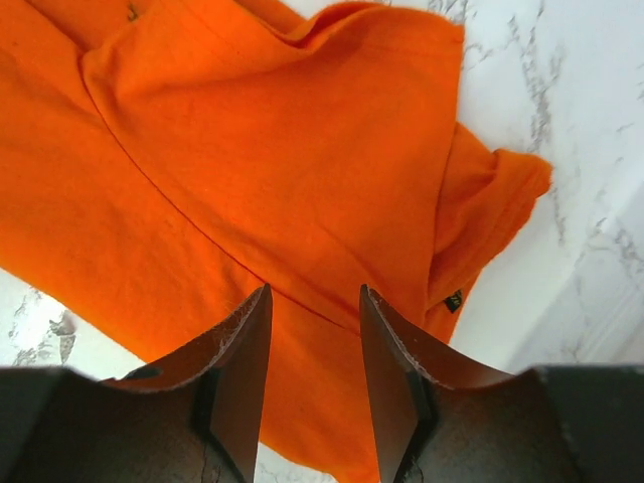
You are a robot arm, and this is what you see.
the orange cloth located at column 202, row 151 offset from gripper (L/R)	Left 2.1in.
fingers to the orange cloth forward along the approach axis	2.8in.
